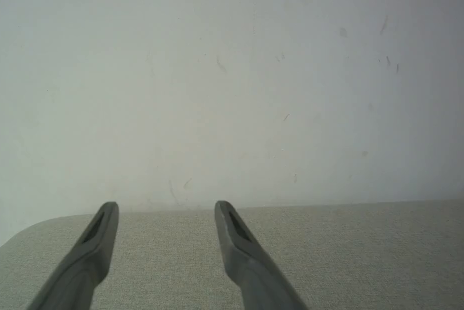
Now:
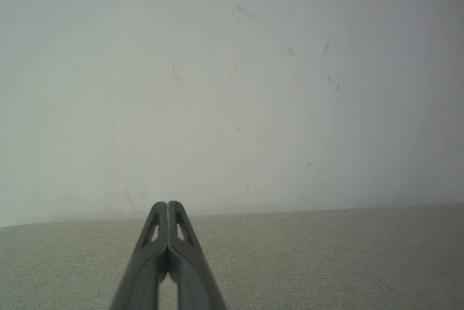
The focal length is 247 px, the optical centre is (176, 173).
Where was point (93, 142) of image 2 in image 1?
[138, 137]
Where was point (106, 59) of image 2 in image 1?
[150, 54]
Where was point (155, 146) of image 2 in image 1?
[198, 138]
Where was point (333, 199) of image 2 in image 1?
[391, 192]
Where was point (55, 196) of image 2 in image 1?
[102, 189]
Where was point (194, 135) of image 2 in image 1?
[238, 126]
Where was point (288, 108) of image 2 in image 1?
[340, 94]
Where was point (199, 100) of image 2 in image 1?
[243, 90]
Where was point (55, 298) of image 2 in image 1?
[110, 281]
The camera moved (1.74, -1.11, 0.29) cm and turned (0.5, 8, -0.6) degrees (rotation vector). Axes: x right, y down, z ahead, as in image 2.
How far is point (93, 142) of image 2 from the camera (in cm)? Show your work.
In image 1: (138, 137)
Lens distortion: small
With the camera's turn undone = (138, 137) rotated by (-0.5, -8, 0.6) degrees = (102, 137)
Parallax in x = 102 - 93 = 9 px, too small to triangulate
Depth by eye ≈ 50.8 cm
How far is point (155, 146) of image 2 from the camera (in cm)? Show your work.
In image 1: (198, 138)
Lens distortion: small
With the camera's turn undone = (198, 138) rotated by (-0.5, -8, 0.6) degrees = (164, 140)
Parallax in x = 164 - 155 = 9 px, too small to triangulate
Depth by eye ≈ 51.0 cm
